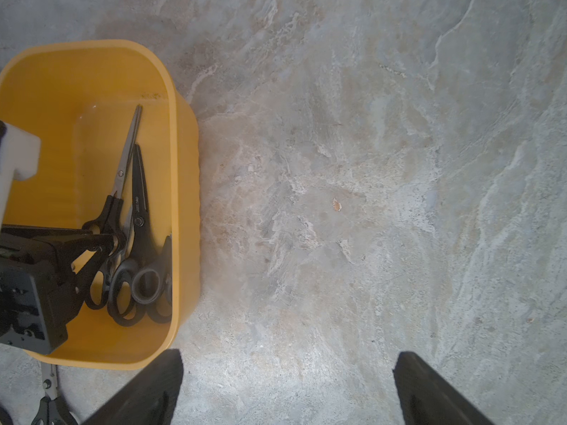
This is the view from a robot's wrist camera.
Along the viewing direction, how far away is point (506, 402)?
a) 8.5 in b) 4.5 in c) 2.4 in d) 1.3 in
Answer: a
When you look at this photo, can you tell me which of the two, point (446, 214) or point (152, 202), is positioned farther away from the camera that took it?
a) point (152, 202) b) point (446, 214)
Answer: a
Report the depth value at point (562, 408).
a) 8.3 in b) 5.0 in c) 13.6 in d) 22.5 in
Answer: a
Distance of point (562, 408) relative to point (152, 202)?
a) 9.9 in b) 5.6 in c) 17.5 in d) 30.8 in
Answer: c
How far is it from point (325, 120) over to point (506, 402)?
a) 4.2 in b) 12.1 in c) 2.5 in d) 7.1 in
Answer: b
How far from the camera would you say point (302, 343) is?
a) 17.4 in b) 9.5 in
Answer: b
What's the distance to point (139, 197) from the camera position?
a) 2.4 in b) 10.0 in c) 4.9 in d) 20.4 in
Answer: b
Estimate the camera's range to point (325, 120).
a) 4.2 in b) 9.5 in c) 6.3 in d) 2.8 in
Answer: b
